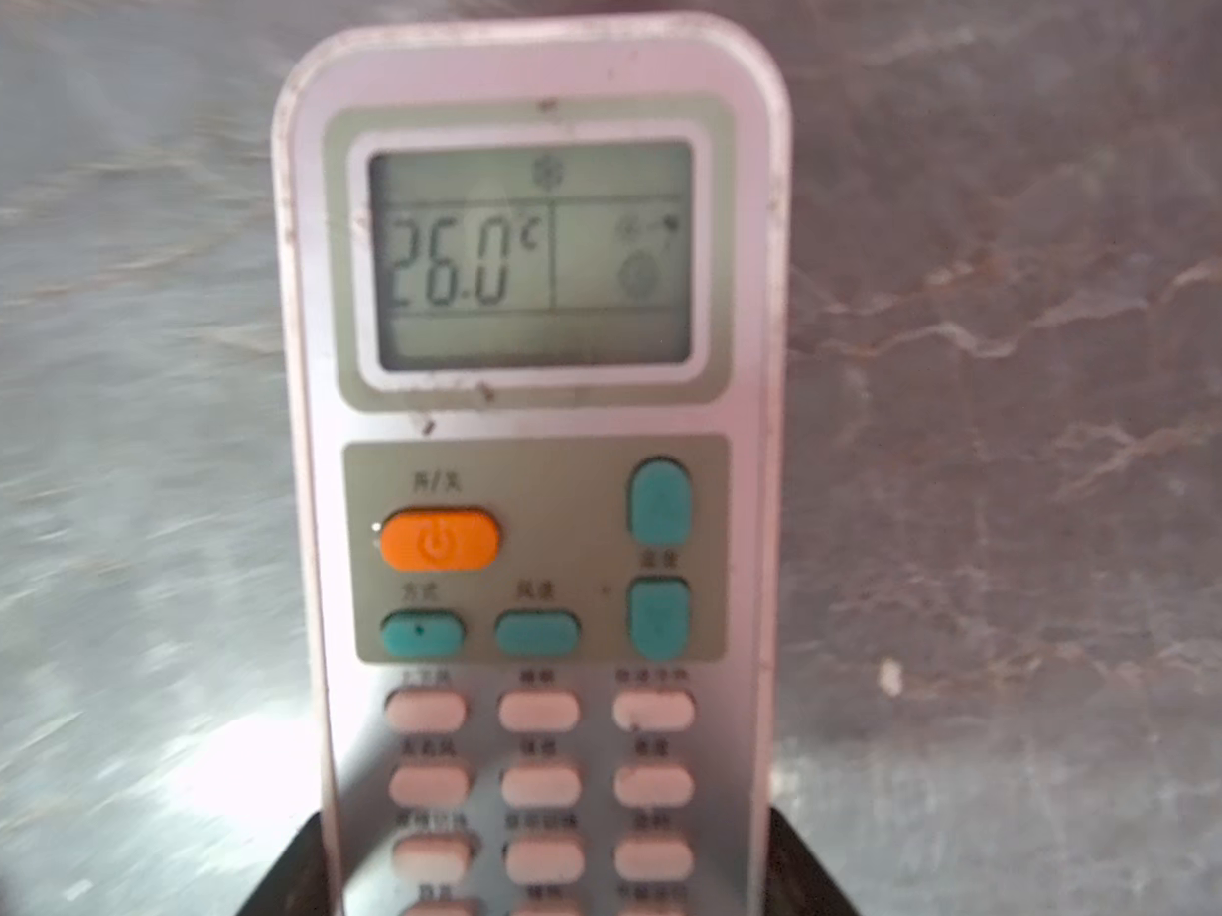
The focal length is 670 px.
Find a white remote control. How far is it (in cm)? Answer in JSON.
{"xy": [533, 181], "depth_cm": 7.0}
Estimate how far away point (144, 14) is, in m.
0.114
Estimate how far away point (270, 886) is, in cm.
7.9
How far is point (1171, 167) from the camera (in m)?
0.101
